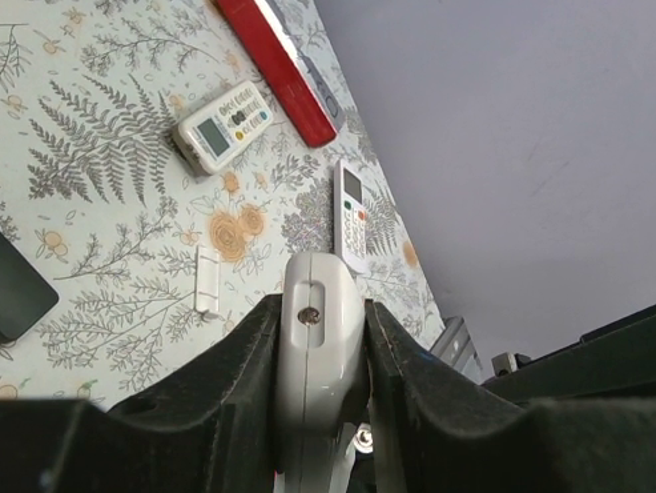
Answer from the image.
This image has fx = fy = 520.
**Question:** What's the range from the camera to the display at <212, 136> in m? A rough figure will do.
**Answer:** 0.43 m

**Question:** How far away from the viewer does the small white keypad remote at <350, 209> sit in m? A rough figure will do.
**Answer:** 0.60 m

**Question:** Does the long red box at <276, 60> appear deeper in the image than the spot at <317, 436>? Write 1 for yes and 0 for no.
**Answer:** 1

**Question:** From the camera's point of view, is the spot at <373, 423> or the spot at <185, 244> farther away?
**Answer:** The spot at <185, 244>

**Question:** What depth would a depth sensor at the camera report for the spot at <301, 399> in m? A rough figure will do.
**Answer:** 0.11 m

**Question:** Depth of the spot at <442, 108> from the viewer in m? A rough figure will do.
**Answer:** 0.75 m

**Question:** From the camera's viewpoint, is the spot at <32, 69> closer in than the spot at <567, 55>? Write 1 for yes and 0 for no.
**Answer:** 1

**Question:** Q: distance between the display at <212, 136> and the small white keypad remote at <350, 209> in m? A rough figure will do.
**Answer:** 0.21 m

